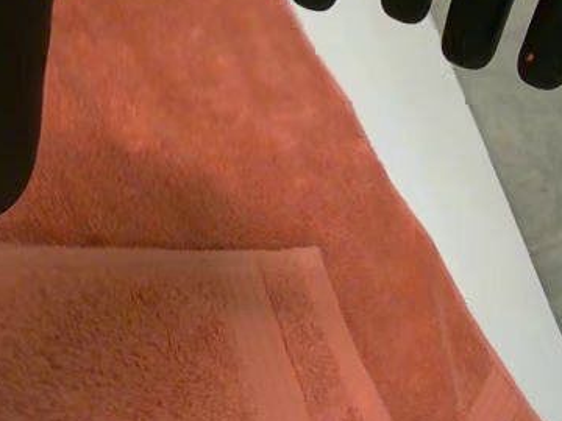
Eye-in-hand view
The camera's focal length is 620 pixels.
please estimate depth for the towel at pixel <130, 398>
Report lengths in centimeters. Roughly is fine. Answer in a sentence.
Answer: From the viewpoint of this photo, the towel at pixel <130, 398> is 20 centimeters away.
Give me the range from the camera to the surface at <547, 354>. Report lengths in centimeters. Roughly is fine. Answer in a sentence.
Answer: From the lens, the surface at <547, 354> is about 51 centimeters away.
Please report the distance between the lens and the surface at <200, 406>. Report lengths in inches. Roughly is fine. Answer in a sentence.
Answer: The camera is separated from the surface at <200, 406> by 9 inches.
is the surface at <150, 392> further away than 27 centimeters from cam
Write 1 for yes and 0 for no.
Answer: 0
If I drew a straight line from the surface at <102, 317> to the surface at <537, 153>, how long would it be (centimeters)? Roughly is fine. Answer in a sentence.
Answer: The surface at <537, 153> lies at a distance from the surface at <102, 317> of about 52 centimeters.
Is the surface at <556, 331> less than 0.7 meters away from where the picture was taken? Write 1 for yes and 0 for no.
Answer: 1
